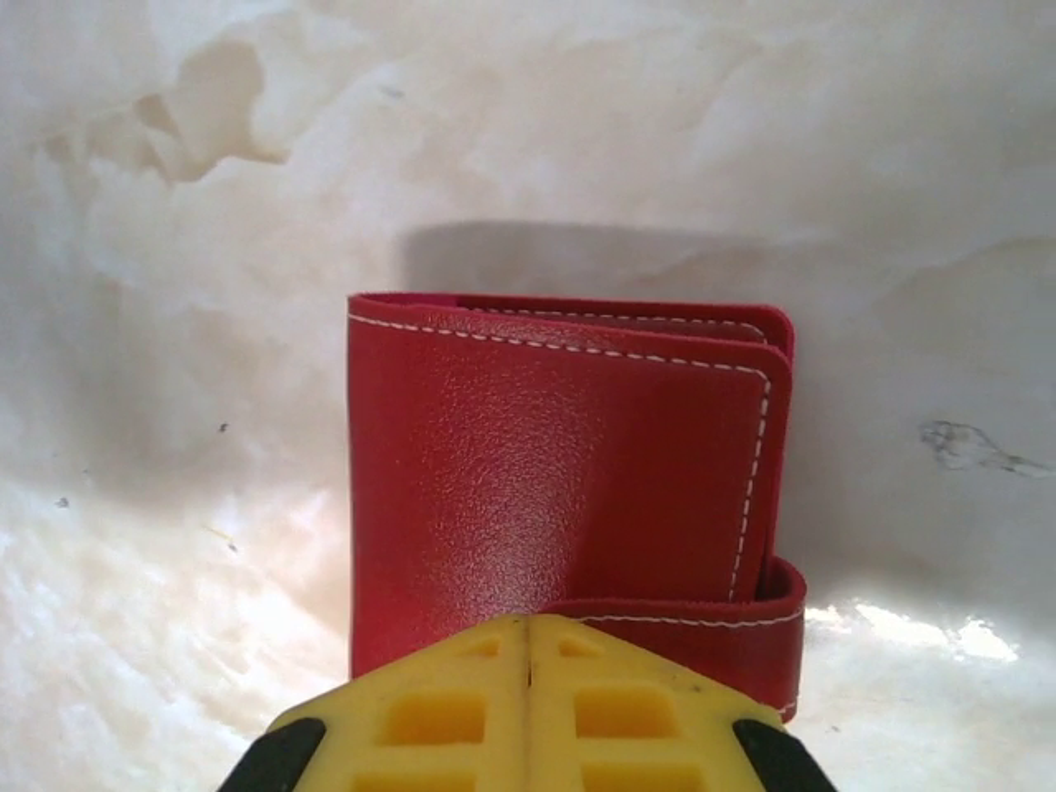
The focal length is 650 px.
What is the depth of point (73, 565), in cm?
20.0
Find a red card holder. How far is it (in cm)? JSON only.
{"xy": [570, 457], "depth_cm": 9.7}
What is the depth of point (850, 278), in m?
0.097
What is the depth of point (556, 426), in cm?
9.7
